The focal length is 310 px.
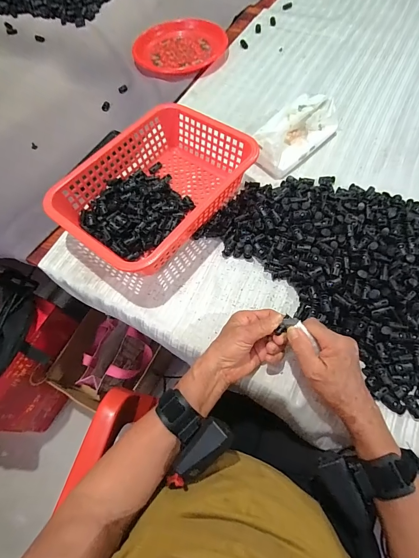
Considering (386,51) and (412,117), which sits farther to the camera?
(386,51)

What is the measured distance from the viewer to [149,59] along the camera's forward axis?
727 mm

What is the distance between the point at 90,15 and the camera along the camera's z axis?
2.731ft

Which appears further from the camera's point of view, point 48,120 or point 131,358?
point 131,358

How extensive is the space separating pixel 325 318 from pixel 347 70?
58.6 cm

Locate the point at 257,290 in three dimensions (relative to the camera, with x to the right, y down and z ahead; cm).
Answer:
(7.1, 1.8, 45.6)

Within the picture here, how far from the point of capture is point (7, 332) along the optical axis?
25.49 inches

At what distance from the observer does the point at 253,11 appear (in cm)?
80.3

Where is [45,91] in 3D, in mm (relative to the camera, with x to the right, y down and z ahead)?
(-374, -429, 700)

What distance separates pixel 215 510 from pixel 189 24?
933mm

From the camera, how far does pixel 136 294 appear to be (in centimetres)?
46.6

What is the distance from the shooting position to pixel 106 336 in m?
0.79

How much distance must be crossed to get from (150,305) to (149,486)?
0.22m

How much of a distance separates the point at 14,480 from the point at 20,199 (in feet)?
2.36

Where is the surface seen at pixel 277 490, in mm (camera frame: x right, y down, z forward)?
(78, 242, 351)

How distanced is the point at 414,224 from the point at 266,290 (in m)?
0.23

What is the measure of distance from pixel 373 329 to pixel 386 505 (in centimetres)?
18.9

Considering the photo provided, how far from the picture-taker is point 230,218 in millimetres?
498

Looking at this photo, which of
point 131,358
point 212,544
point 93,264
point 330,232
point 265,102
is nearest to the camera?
point 212,544

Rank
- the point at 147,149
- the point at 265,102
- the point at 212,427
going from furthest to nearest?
the point at 265,102 → the point at 147,149 → the point at 212,427

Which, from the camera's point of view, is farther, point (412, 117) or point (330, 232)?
point (412, 117)

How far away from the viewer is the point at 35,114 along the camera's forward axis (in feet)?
2.19

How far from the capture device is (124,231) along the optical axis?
48.5 centimetres
